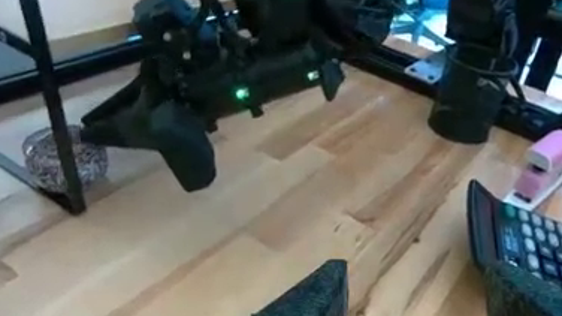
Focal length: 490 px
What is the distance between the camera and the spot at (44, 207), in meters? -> Close to 0.456 meters.
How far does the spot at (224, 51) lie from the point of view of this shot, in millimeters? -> Close to 395 millimeters.
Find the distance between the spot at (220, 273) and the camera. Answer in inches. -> I'd estimate 15.9 inches.
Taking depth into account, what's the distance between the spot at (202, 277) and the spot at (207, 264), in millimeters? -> It comes to 15 millimeters.
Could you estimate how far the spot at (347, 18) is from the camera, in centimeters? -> Estimated at 39.9 centimeters.
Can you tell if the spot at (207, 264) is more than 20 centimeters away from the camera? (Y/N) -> Y.
